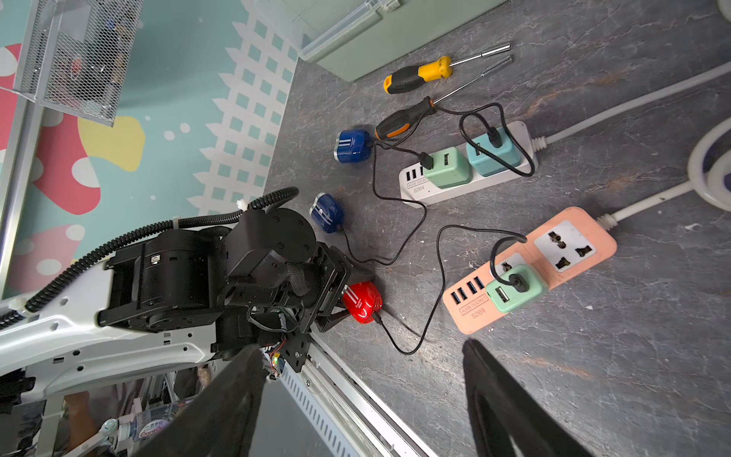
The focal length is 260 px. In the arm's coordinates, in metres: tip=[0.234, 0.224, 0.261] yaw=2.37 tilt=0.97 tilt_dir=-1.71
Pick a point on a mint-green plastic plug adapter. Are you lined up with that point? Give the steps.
Mint-green plastic plug adapter: at (450, 173)
Going straight down, the gripper lands at: (511, 322)
Offset right in the image ≈ -0.024 m
Offset up in the image ≈ 0.144 m
Image right, in the arm's axes = (cos(yaw), sin(yaw)) = (cos(2.37), sin(2.37)) = (-0.717, 0.697)
Image up, in the arm's axes = (-sin(yaw), cos(yaw)) = (-0.697, -0.717)
Move = offset right × image right + offset up × image up = -0.024 × (-0.717, 0.697) + 0.144 × (-0.697, -0.717) = (-0.083, -0.120) m
New position = tip + move = (0.234, 0.224) + (-0.083, -0.120) = (0.151, 0.104) m
Length of the move = √((-0.083)² + (-0.120)²) = 0.146 m
Lined up (within 0.02 m)? 0.146 ≥ 0.02, so no
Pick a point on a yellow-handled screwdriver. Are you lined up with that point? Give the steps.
Yellow-handled screwdriver: at (407, 78)
Going straight down, the gripper lands at: (511, 322)
Offset right in the image ≈ -0.090 m
Offset up in the image ≈ 0.324 m
Image right, in the arm's axes = (cos(yaw), sin(yaw)) = (cos(2.37), sin(2.37)) = (-0.717, 0.697)
Image up, in the arm's axes = (-sin(yaw), cos(yaw)) = (-0.697, -0.717)
Move = offset right × image right + offset up × image up = -0.090 × (-0.717, 0.697) + 0.324 × (-0.697, -0.717) = (-0.161, -0.295) m
New position = tip + move = (0.234, 0.224) + (-0.161, -0.295) = (0.073, -0.071) m
Length of the move = √((-0.161)² + (-0.295)²) = 0.336 m
Lined up (within 0.02 m)? 0.336 ≥ 0.02, so no
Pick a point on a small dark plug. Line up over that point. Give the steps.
Small dark plug: at (425, 159)
Going straight down, the gripper lands at: (511, 322)
Offset right in the image ≈ -0.043 m
Offset up in the image ≈ 0.158 m
Image right, in the arm's axes = (cos(yaw), sin(yaw)) = (cos(2.37), sin(2.37)) = (-0.717, 0.697)
Image up, in the arm's axes = (-sin(yaw), cos(yaw)) = (-0.697, -0.717)
Move = offset right × image right + offset up × image up = -0.043 × (-0.717, 0.697) + 0.158 × (-0.697, -0.717) = (-0.079, -0.143) m
New position = tip + move = (0.234, 0.224) + (-0.079, -0.143) = (0.155, 0.081) m
Length of the move = √((-0.079)² + (-0.143)²) = 0.163 m
Lined up to begin with (within 0.02 m)? 0.163 ≥ 0.02, so no
